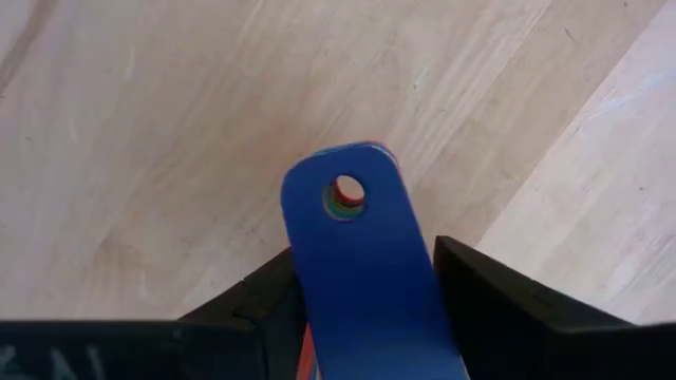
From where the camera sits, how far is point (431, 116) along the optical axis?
144 millimetres

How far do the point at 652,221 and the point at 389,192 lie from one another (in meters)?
0.207

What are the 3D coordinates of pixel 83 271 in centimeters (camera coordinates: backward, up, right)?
(-12.8, -3.0, -9.7)

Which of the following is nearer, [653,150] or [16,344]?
[16,344]

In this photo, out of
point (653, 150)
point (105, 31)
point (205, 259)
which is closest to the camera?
point (105, 31)

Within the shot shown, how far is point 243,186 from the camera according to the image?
0.133 m

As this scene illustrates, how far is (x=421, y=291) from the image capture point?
7.9cm

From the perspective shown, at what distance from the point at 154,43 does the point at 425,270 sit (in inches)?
4.39

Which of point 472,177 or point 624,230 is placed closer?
point 472,177

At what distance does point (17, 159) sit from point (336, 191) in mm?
111

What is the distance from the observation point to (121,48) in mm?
111

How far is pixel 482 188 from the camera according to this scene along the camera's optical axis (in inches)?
6.30

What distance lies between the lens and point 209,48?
117mm

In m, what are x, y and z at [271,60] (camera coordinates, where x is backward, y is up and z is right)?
(-0.123, 0.048, -0.025)

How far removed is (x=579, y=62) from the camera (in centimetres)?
15.4

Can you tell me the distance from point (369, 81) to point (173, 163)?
8.0 centimetres

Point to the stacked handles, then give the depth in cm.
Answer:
[363, 306], 7.9 cm

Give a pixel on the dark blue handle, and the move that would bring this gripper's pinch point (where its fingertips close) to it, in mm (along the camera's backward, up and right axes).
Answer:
[359, 243], offset (31, 7, -6)

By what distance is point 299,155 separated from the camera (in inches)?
5.32
